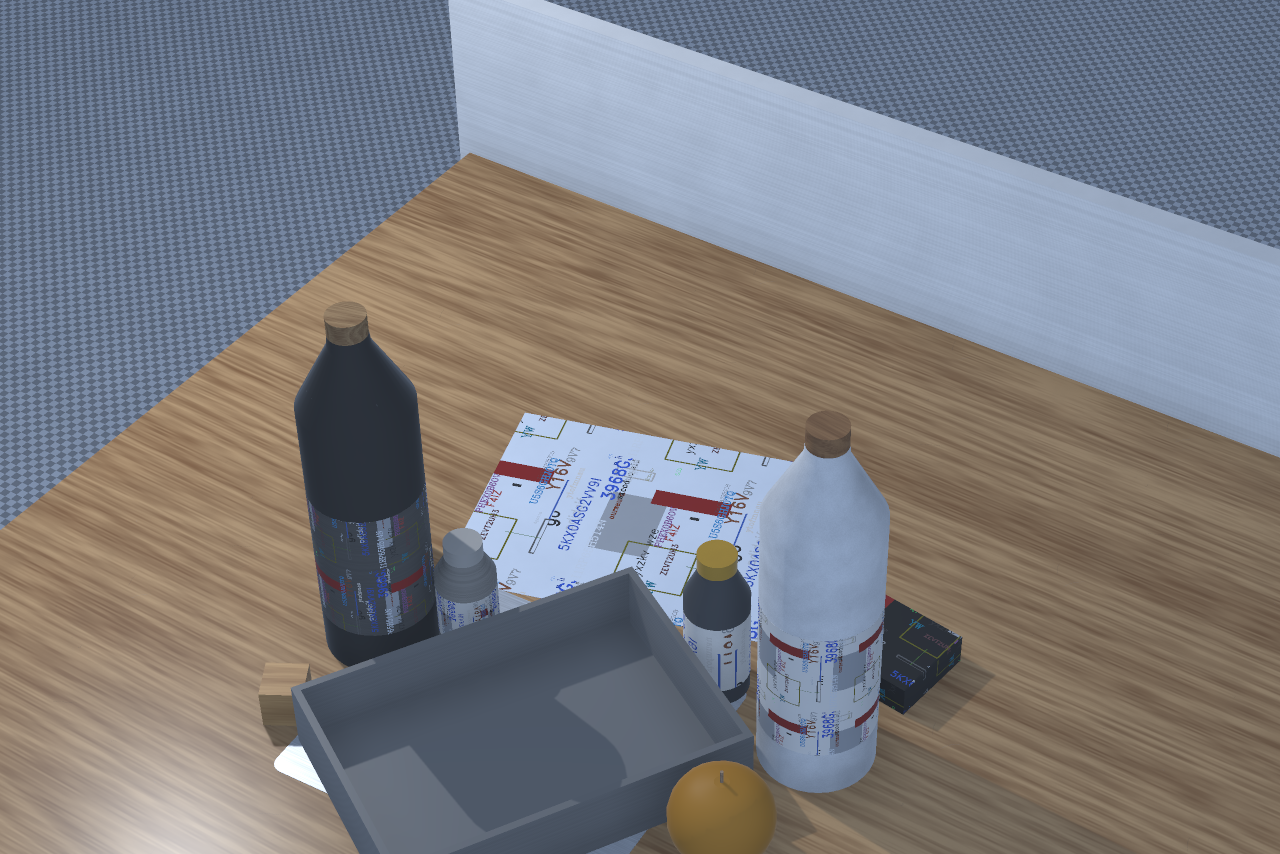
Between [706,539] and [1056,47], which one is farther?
[1056,47]

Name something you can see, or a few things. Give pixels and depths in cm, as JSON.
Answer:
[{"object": "bin", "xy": [520, 728], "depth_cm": 187.9}, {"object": "block", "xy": [280, 691], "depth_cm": 187.2}]

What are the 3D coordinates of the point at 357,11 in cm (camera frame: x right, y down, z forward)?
(-42.7, -62.8, 383.4)

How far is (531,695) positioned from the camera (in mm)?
1905

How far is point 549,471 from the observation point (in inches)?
82.76

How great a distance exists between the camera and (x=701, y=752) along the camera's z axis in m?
1.788

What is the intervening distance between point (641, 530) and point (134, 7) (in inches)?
82.46

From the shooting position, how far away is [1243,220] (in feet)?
11.110

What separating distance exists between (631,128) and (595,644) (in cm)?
57.5

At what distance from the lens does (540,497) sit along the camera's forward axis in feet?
6.817

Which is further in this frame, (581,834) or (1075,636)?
(1075,636)

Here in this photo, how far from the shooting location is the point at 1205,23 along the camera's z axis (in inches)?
148.15

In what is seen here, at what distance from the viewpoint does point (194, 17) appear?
383.0 centimetres

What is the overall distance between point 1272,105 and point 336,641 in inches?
82.86

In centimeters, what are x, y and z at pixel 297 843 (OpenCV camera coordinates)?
(-24.3, 29.6, 180.4)

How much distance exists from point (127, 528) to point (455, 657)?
0.335m

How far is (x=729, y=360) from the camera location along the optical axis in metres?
2.209

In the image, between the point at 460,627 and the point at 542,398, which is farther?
the point at 542,398
